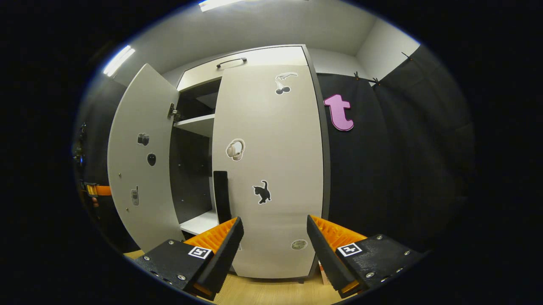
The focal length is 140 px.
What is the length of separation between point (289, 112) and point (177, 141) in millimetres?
472

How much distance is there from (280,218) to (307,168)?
12.9 cm

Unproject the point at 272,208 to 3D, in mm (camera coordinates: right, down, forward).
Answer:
(0, 120, 255)

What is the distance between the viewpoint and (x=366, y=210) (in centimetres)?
53.4

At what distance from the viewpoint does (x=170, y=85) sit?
33.3cm

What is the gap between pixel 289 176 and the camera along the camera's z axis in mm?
256

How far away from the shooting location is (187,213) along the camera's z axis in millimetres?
472

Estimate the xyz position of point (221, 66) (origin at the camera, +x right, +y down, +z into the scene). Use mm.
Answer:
(-174, -347, 341)

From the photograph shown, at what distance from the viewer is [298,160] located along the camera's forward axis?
0.26 m

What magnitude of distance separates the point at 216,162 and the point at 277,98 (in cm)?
20.8

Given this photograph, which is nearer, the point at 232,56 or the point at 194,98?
the point at 232,56

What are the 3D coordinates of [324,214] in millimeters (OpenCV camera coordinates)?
(107, 137, 242)

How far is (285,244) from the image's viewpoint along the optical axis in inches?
9.66

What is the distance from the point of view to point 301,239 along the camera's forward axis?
0.24 metres

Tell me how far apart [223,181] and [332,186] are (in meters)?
0.53

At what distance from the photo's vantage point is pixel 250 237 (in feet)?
0.84

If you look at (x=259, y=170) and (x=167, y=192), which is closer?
(x=259, y=170)

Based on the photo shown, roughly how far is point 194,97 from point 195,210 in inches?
23.62

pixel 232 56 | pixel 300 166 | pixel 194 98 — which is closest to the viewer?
pixel 300 166

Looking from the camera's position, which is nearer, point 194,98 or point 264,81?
point 264,81

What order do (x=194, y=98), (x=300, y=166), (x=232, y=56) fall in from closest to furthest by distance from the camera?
(x=300, y=166) < (x=232, y=56) < (x=194, y=98)

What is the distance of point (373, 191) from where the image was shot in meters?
0.54

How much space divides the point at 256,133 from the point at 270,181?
4.43 inches
